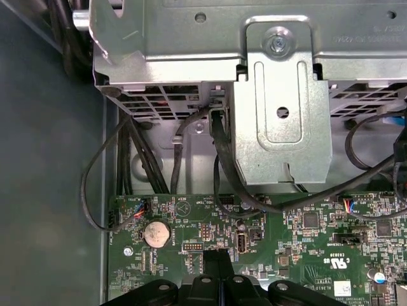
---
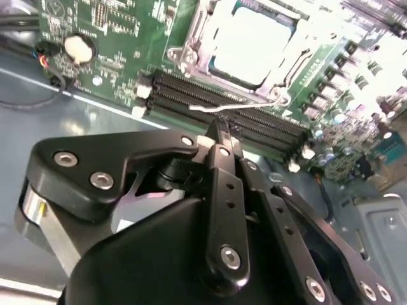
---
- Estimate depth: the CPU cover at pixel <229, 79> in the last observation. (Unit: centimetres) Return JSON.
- {"result_cm": 19.0}
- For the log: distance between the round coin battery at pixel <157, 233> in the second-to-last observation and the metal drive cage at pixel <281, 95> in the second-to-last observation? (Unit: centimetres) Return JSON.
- {"result_cm": 13.6}
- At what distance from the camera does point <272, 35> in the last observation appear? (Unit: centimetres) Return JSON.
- {"result_cm": 16.2}
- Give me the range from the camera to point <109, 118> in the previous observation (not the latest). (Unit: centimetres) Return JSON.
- {"result_cm": 20.7}
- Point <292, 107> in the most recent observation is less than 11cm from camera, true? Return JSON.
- {"result": false}
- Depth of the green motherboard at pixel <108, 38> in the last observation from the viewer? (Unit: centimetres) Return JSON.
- {"result_cm": 18.1}
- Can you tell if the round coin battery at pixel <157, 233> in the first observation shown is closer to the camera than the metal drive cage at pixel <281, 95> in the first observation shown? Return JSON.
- {"result": false}
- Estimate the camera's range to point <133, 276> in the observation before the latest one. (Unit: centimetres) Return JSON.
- {"result_cm": 19.9}
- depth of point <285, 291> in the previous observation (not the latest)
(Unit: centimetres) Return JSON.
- {"result_cm": 9.8}
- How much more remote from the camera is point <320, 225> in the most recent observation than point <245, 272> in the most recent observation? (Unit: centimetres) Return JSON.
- {"result_cm": 4.0}
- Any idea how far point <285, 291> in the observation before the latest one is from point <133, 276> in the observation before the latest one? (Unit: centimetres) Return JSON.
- {"result_cm": 14.0}
